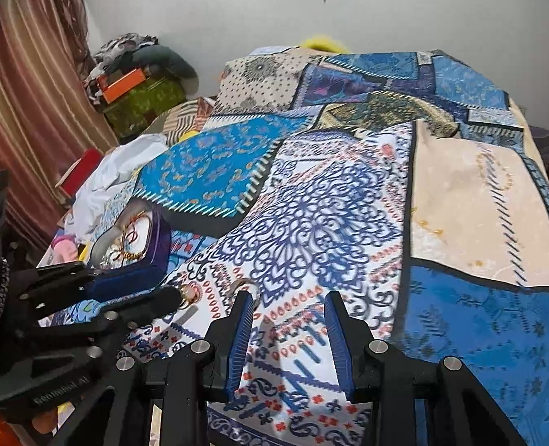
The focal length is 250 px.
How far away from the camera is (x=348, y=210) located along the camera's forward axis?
6.93 inches

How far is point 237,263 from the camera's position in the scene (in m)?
0.172

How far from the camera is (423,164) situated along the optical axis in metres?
0.201

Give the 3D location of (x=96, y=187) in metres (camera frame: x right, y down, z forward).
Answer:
(-0.629, -0.133, 0.721)

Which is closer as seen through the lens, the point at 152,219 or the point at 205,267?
the point at 205,267

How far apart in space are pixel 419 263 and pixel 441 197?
85 mm

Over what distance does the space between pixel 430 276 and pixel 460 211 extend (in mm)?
86

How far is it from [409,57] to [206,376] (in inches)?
32.87

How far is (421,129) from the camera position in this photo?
22.8 cm

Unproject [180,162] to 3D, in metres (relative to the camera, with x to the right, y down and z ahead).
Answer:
(-0.140, -0.092, 0.352)

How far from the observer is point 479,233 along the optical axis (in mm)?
154

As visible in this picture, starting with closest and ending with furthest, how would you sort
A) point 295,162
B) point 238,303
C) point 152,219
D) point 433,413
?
point 433,413
point 238,303
point 152,219
point 295,162

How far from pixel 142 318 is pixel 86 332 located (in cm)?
3.6

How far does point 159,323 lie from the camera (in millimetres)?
156

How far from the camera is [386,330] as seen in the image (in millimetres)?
117

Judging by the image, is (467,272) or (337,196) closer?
(467,272)

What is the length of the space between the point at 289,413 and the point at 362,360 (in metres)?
0.056

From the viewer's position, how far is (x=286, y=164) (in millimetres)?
290

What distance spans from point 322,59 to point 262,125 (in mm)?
357

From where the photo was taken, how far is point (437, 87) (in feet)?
1.455

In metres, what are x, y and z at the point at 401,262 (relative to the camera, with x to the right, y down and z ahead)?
(0.079, 0.024, 0.142)

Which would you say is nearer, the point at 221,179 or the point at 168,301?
the point at 168,301

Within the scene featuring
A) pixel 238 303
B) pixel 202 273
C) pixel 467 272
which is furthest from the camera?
pixel 202 273
